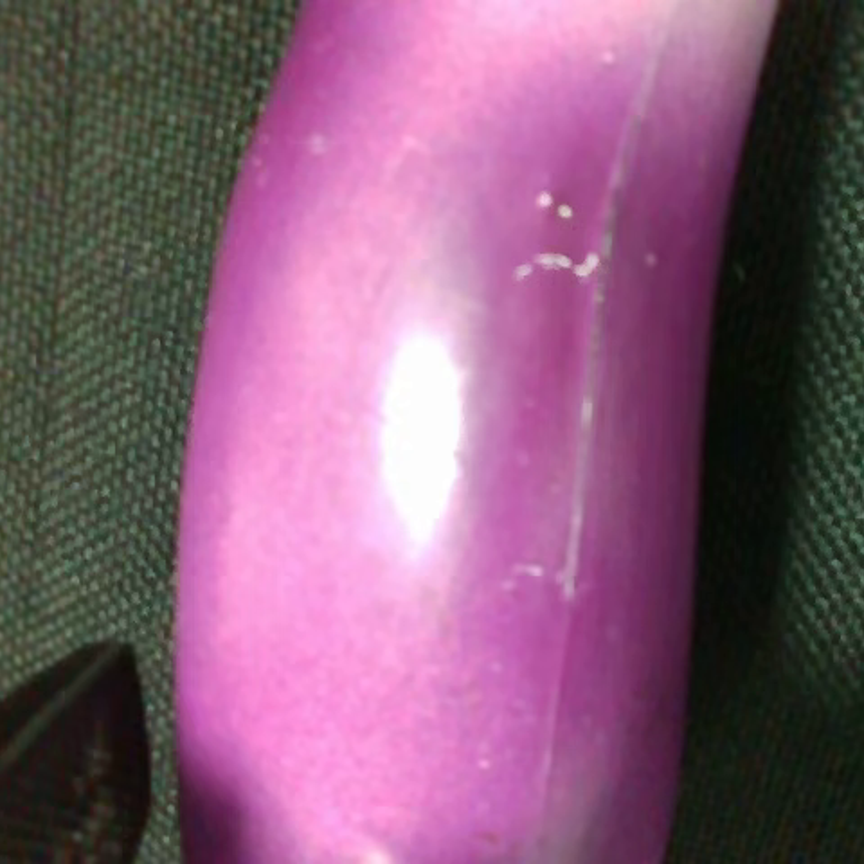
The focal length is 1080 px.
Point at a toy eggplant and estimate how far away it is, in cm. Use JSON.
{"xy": [443, 450], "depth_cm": 7.9}
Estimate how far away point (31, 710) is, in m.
0.089
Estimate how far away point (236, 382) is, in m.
0.086
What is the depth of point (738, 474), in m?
0.124
